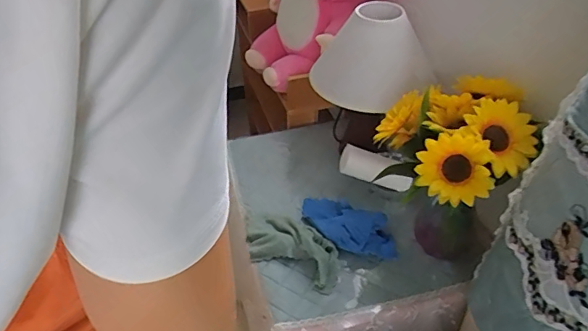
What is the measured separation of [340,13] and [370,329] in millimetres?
559

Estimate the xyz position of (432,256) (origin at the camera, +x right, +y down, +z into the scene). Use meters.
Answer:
(0.227, 0.149, 0.780)

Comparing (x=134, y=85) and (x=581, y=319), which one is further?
(x=581, y=319)

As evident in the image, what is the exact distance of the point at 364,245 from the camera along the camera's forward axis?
0.755 m

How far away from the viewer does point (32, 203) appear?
15.8cm

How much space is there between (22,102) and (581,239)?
1.533 ft

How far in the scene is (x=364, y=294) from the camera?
726 mm

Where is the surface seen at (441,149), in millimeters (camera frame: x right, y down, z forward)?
(180, -20, 578)

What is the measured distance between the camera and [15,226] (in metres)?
0.161

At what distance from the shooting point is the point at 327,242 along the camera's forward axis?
756 millimetres

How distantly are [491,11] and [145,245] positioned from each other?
2.344 ft

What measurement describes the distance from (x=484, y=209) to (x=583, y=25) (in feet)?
1.016

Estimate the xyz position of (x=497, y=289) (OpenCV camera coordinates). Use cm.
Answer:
(24.6, 15.0, 57.8)

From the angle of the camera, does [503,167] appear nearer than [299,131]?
Yes

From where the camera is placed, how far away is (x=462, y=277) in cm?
74.1

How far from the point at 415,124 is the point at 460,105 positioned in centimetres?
6.7

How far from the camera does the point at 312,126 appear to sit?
99.7 centimetres

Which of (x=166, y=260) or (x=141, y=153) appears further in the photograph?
(x=166, y=260)

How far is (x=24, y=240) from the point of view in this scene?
168 mm

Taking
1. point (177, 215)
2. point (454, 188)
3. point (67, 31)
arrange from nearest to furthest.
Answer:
point (67, 31), point (177, 215), point (454, 188)

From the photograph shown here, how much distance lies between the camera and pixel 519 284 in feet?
1.739

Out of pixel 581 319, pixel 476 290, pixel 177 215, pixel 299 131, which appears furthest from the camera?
pixel 299 131

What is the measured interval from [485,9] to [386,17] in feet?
0.529
